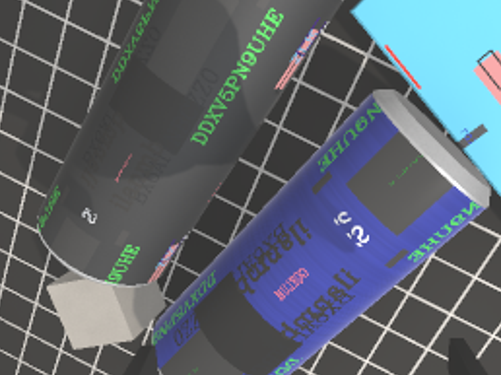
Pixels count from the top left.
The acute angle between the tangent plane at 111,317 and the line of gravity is 89°.
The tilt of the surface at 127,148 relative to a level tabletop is 1°.
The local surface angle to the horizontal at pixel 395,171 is 13°.
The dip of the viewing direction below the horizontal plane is 67°.
